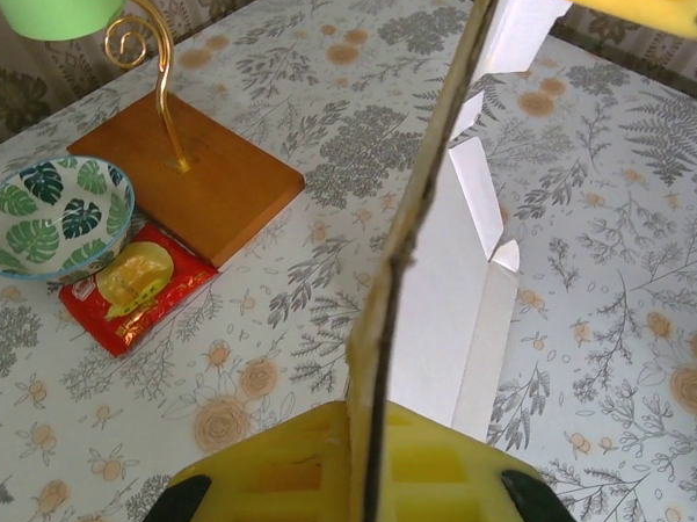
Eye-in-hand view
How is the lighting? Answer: Fairly bright and even.
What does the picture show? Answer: It shows a yellow gripper holding a thin panel over a floral-covered table, with a leaf-patterned bowl, a red packet and a lamp on a wooden base to the left.
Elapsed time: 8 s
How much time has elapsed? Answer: 8 seconds have elapsed.
Between point (212, 342) and point (400, 26), which is further from where the shot was taken? Answer: Of the pair point (400, 26) and point (212, 342), the one farther out is point (400, 26).
Work out how far the leaf-patterned bowl at (48, 216) is from the camera's viewpoint. Answer: The leaf-patterned bowl at (48, 216) sits 40cm from the camera.
Find which of the orange-brown board at (194, 169) and point (159, 19) lies farther from the camera. Answer: For the orange-brown board at (194, 169) versus point (159, 19), the deeper object is the orange-brown board at (194, 169).
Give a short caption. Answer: A yellow gripper holds a thin panel above a floral tablecloth with household items.
Give me the range from the camera to point (605, 423). Answer: The depth at point (605, 423) is 33cm.
